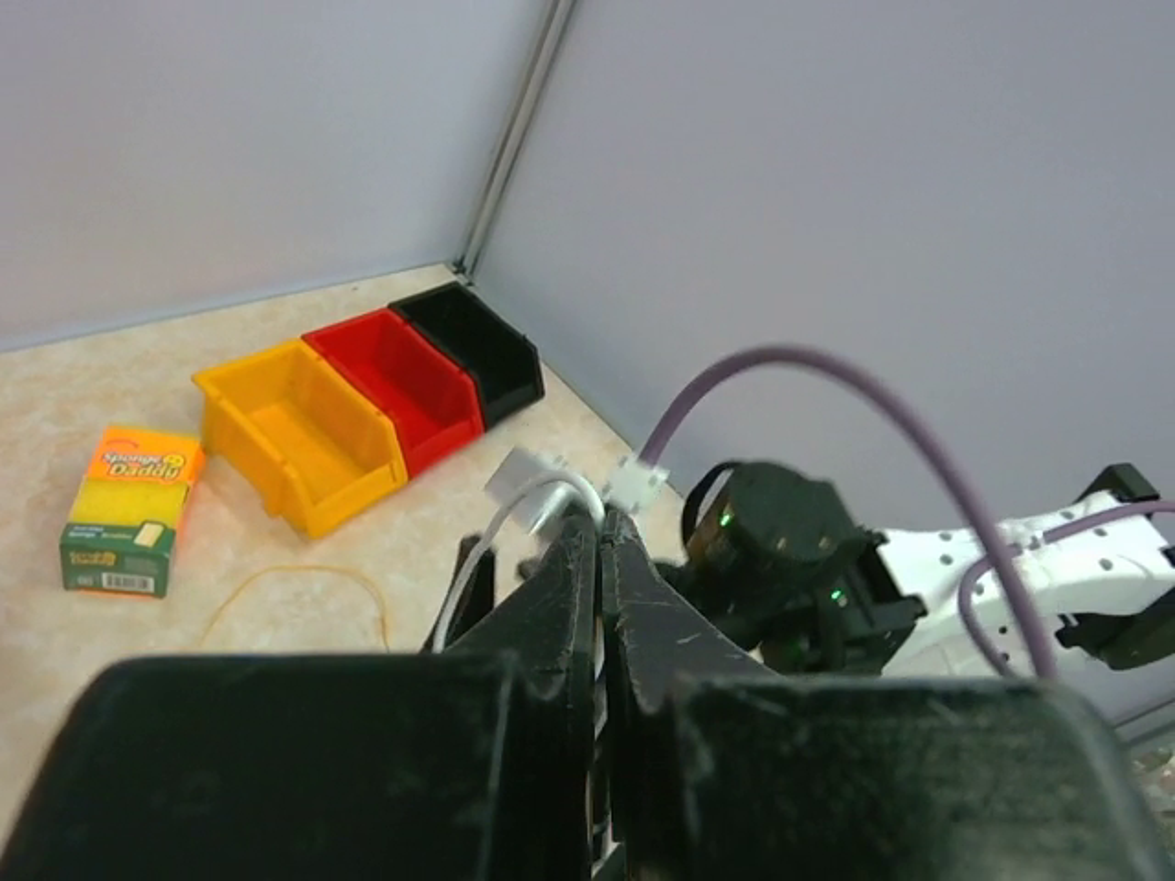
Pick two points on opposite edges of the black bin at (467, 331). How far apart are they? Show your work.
Actual span ≈ 18.6 cm
Endpoints: (433, 290), (525, 406)
Span in the image = √((525 − 433)² + (406 − 290)²) = 148 px
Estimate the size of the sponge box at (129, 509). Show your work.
Actual span ≈ 13.2 cm
Endpoints: (106, 591), (151, 432)
Span in the image = √((151 − 106)² + (591 − 432)²) = 165 px
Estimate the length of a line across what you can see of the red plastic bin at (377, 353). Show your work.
Actual span ≈ 18.4 cm
Endpoints: (356, 318), (457, 449)
Span in the image = √((457 − 356)² + (449 − 318)²) = 165 px
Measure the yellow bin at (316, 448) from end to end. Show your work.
Actual span ≈ 18.7 cm
Endpoints: (227, 364), (368, 506)
Span in the image = √((368 − 227)² + (506 − 364)²) = 200 px
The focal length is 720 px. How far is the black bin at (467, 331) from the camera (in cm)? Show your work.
Depth = focal length × actual span ÷ span in the image = 720 × 18.6 ÷ 148 = 90.5 cm
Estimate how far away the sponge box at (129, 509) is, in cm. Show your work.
Depth = focal length × actual span ÷ span in the image = 720 × 13.2 ÷ 165 = 57.6 cm
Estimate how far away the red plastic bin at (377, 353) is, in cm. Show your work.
Depth = focal length × actual span ÷ span in the image = 720 × 18.4 ÷ 165 = 80.3 cm
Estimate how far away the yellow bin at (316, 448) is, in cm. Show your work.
Depth = focal length × actual span ÷ span in the image = 720 × 18.7 ÷ 200 = 67.3 cm
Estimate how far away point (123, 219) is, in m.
0.683
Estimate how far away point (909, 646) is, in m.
0.393
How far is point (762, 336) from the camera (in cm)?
86.7
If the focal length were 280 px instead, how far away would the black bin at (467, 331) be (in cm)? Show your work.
Depth = focal length × actual span ÷ span in the image = 280 × 18.6 ÷ 148 = 35.2 cm
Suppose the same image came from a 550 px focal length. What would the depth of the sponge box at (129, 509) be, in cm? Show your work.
Depth = focal length × actual span ÷ span in the image = 550 × 13.2 ÷ 165 = 44.0 cm
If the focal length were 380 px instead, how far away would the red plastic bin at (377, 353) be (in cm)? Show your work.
Depth = focal length × actual span ÷ span in the image = 380 × 18.4 ÷ 165 = 42.4 cm
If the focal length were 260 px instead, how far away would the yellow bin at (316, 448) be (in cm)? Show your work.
Depth = focal length × actual span ÷ span in the image = 260 × 18.7 ÷ 200 = 24.3 cm
